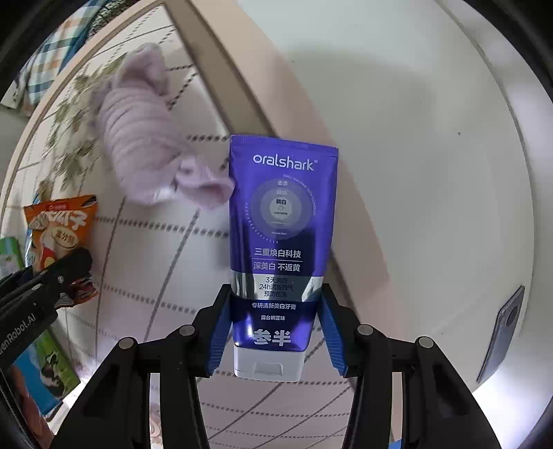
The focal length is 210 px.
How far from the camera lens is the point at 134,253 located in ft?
0.373

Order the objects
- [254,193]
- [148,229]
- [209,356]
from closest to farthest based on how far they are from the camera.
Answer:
[209,356], [254,193], [148,229]

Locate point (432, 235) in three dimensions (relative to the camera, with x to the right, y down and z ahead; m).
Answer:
(0.095, 0.001, 0.104)

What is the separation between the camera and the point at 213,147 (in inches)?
3.97

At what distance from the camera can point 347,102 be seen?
9.4 cm

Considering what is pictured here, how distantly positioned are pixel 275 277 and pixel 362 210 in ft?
0.182

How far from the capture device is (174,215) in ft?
0.354

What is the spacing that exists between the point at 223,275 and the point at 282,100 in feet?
0.324

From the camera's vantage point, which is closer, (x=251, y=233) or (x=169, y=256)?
(x=251, y=233)

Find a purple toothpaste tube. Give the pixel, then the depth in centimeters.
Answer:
(282, 242), 9.2 centimeters

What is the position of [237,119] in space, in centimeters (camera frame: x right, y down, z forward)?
(-1.9, -5.9, 9.8)

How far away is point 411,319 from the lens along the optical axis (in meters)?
0.114

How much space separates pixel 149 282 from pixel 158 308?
0.062ft

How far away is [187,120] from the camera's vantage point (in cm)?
9.8

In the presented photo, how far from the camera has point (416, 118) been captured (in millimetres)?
92

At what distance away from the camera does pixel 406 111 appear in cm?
9.2

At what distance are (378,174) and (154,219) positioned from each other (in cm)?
12.6

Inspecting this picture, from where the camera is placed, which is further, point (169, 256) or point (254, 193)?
point (169, 256)

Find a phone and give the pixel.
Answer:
[501,332]
